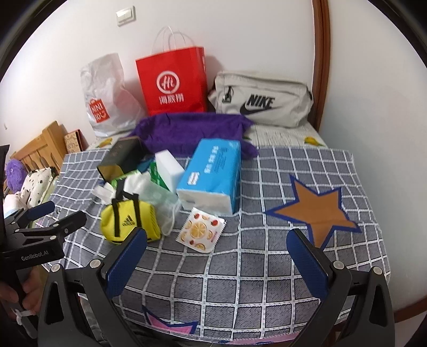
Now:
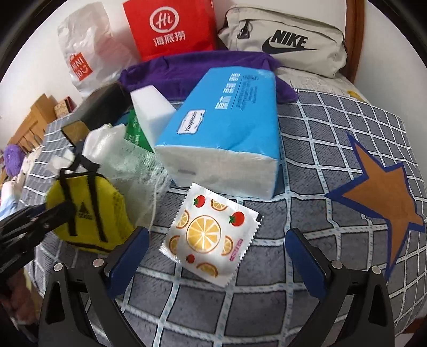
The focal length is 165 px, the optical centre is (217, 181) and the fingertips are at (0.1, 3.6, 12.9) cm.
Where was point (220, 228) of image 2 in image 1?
[206, 227]
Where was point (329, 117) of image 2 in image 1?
[277, 166]
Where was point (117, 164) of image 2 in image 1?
[149, 196]
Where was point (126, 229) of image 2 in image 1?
[157, 230]
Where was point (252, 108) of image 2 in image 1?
[221, 171]
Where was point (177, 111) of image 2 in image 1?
[185, 172]
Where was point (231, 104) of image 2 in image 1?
[212, 169]
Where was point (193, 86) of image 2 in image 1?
[192, 153]
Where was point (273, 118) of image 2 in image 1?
[230, 176]
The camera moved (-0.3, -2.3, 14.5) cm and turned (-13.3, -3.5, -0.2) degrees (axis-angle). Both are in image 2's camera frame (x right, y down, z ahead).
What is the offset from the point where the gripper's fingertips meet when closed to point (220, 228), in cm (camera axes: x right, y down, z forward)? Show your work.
Match in image 1: (206, 227)
Lens distortion: small
Without the rotation = (206, 227) rotated by (13.3, 3.5, 0.2) degrees = (216, 187)
Disparity in y = 187 - 228 = -41 px
Pixels from centre = 187 - 181 = 6 px
Depth = (focal length × move down - pixels from centre × move ahead) / disparity = (165 × (-2.3) - 6 × 14.5) / (-41) = (-379.5 - 87) / (-41) = -466.5 / (-41) = 11.4 cm
Right of the camera = (x - centre x) × depth / focal length = (220 - 217) × 11.4 / 165 = 0.2 cm
Down from the camera = (y - centre y) × depth / focal length = (228 - 181) × 11.4 / 165 = 3.2 cm
Offset = (right, down, depth) - fingertips = (0.2, 3.2, 11.4) - (0.1, 3.6, 12.9) = (0.1, -0.4, -1.5) cm
If I closed now, would that point be between the fingertips? yes
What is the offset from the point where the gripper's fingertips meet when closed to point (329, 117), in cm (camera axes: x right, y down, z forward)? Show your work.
Match in image 1: (277, 166)
Lens distortion: too large to triangulate
Depth by eye ≈ 18.5 cm
Right of the camera ≈ 16.4 cm
Down from the camera ≈ -9.3 cm
Offset = (right, down, depth) - fingertips = (16.4, -9.3, 18.5) - (0.1, 3.6, 12.9) = (16.3, -12.9, 5.6) cm
If I closed now, would that point be between the fingertips? no
